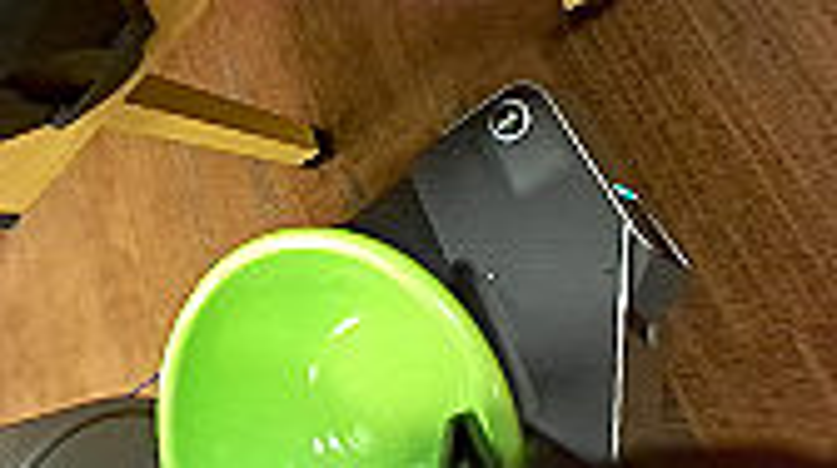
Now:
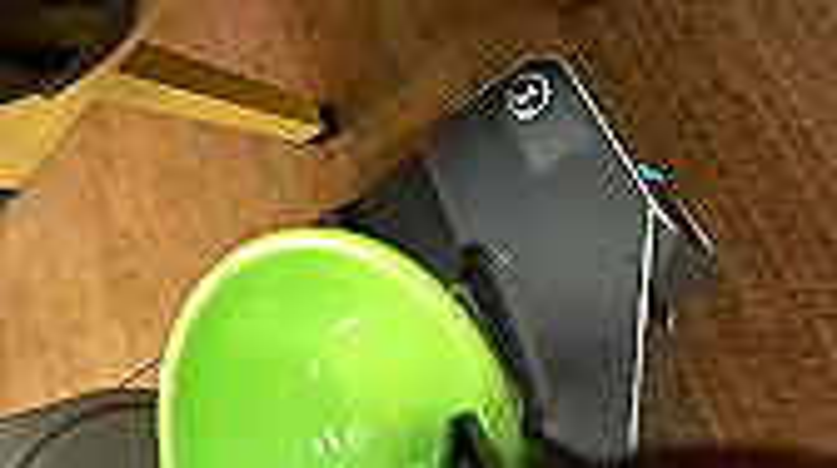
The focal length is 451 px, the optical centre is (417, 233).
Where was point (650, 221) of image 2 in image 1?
[625, 238]
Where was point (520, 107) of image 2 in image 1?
[502, 131]
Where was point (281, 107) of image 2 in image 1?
[277, 131]
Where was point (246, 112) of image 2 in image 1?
[243, 136]
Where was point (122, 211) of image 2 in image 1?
[121, 234]
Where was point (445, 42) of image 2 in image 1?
[435, 68]
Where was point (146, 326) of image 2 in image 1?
[143, 347]
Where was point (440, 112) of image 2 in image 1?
[430, 136]
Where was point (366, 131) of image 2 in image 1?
[359, 155]
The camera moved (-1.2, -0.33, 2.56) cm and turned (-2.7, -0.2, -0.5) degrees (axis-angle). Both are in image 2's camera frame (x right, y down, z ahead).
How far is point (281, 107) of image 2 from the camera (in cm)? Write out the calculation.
In image 1: (277, 131)
Lens distortion: small
With the camera's turn undone = (277, 131) rotated by (2.7, 0.2, 0.5) degrees = (278, 107)
Disparity in x = 278 − 281 = -3 px, too small to triangulate
Depth by eye ≈ 92.4 cm
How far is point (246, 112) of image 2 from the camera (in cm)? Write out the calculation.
In image 1: (243, 136)
Lens distortion: small
With the camera's turn undone = (243, 136) rotated by (2.7, 0.2, 0.5) degrees = (244, 112)
Disparity in x = 244 − 246 = -2 px, too small to triangulate
Depth by eye ≈ 86.3 cm
